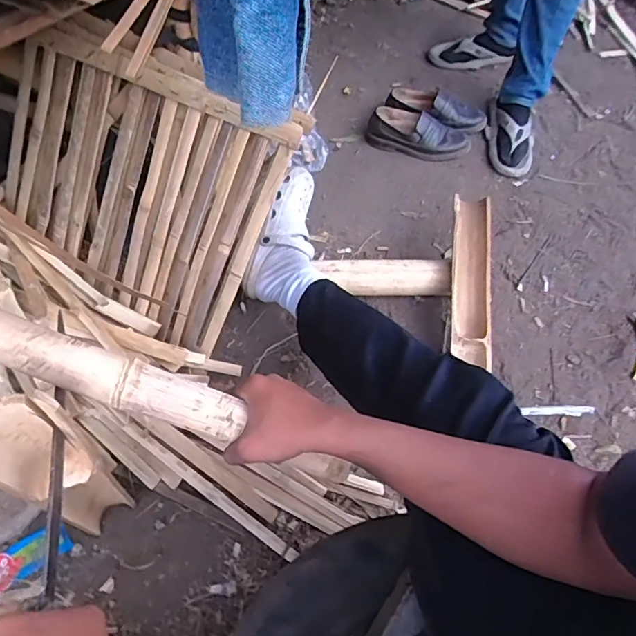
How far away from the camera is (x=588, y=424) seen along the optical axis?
979 millimetres

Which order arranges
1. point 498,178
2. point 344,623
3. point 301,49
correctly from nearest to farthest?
point 301,49
point 344,623
point 498,178

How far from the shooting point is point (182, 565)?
2.519ft

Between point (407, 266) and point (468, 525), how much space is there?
672 mm

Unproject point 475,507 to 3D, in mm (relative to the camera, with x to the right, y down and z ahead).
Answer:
(132, 162, 430)

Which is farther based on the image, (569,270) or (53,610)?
(569,270)

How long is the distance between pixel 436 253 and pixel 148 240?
676 mm

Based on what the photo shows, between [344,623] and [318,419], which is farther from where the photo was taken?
[344,623]

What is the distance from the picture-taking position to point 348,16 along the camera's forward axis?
1.635 metres

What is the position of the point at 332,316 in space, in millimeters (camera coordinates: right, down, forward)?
(20, -2, 770)

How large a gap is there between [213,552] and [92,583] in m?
0.186

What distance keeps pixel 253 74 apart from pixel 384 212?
1.036 meters

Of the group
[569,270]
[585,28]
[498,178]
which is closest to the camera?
[569,270]

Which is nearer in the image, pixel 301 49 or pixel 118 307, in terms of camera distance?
pixel 301 49

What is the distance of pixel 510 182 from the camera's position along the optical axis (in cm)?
133.6

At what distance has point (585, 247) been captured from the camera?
1232mm

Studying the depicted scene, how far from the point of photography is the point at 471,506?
43.1cm

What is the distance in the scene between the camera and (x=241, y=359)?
3.201 feet

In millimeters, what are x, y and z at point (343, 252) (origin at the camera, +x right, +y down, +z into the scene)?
(56, -151, 1127)

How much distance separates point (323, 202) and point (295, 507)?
0.737m

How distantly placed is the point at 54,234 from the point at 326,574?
74.2cm

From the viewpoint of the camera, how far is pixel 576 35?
171.7cm

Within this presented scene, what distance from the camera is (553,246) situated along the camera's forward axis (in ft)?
4.027
